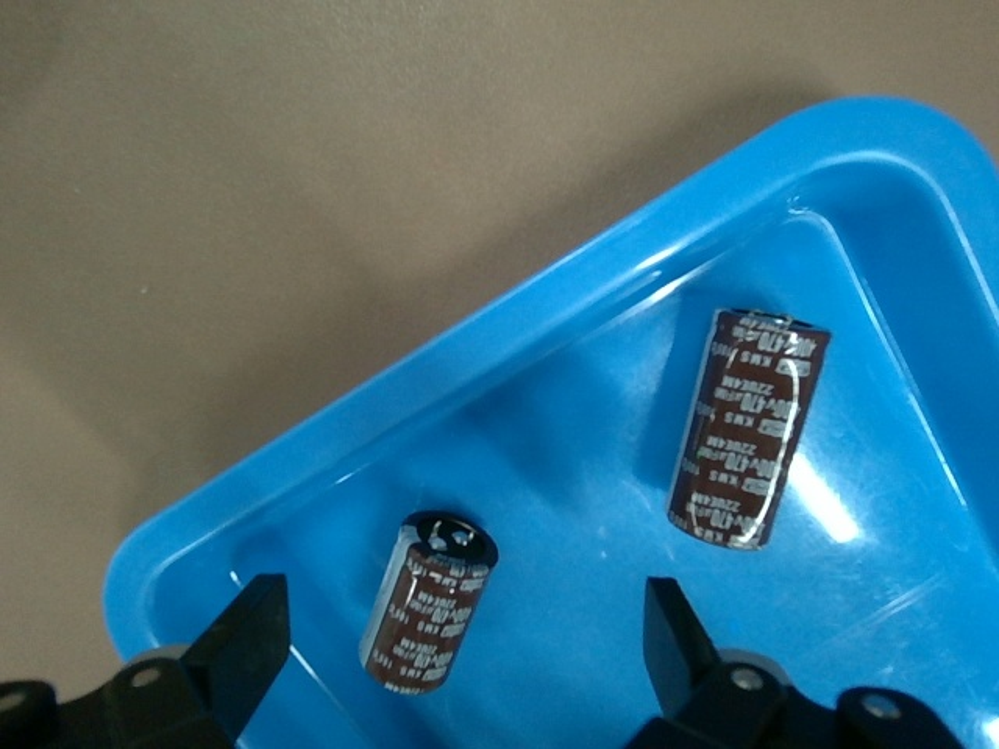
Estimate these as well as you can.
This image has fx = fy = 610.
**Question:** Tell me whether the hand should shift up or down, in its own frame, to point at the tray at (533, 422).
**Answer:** up

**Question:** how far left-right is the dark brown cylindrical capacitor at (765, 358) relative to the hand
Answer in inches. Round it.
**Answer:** right: 3

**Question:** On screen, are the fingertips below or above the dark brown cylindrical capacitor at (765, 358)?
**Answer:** Below

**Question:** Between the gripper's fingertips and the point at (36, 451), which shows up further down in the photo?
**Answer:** The gripper's fingertips

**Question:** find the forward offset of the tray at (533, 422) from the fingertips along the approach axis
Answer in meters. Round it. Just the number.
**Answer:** 0.02

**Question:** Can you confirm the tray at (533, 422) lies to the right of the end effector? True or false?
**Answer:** True

